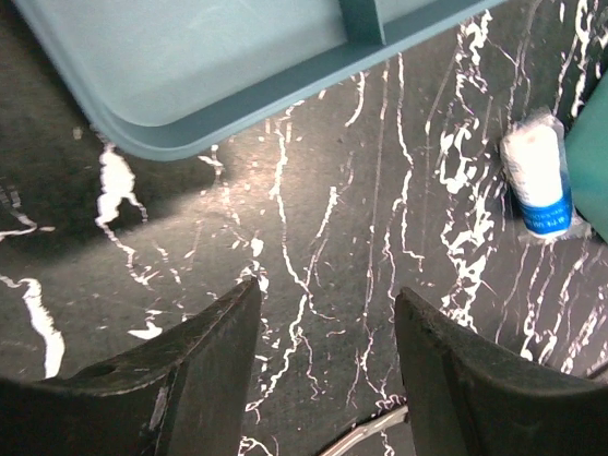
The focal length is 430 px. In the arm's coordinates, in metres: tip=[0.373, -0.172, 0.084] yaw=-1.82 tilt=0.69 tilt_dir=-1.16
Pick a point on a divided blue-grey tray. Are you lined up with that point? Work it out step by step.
Divided blue-grey tray: at (175, 61)
Going straight down, the gripper lands at: (250, 226)
Error right in the picture ~ -0.024 m
Error up in the picture ~ 0.072 m
Picture right, in the arm's axes = (cos(yaw), sin(yaw)) = (cos(-1.82), sin(-1.82)) = (-0.247, -0.969)
Picture up, in the arm's axes = (-sin(yaw), cos(yaw)) = (0.969, -0.247)
Move = error right * picture right + error up * picture up = -0.024 * (-0.247, -0.969) + 0.072 * (0.969, -0.247) = (0.076, 0.005) m
Goal = tip + move = (0.373, -0.172) + (0.076, 0.005) = (0.449, -0.167) m
Length of the move = sqrt(0.076**2 + 0.005**2) = 0.076 m
Lined up (within 0.02 m)? 0.076 >= 0.02, so no
